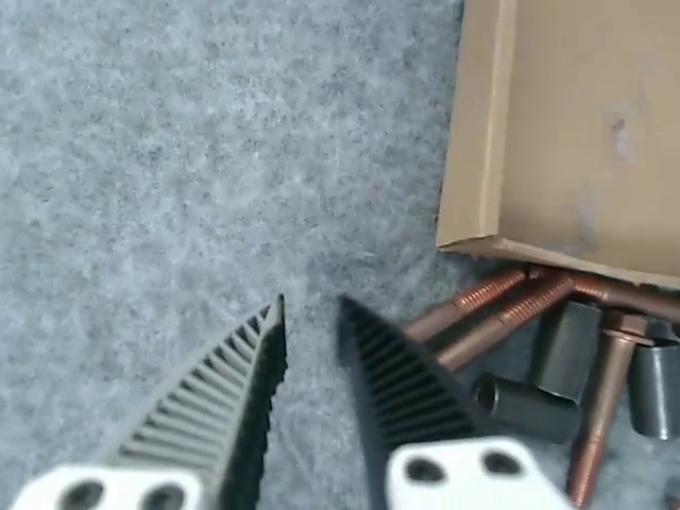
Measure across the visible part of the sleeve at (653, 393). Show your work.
Real size ≈ 2.9 cm
Endpoints: (653, 346), (653, 438)
Apparent size = 438 − 346 = 92 px
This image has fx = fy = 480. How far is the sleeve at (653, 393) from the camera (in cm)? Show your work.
Distance = focal length × real size / apparent size = 480 × 2.9 / 92 = 15.1 cm
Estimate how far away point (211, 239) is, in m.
0.163
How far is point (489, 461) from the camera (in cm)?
7.7
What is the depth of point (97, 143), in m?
0.162
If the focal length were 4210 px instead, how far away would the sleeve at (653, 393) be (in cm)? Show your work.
Distance = focal length × real size / apparent size = 4210 × 2.9 / 92 = 132.7 cm
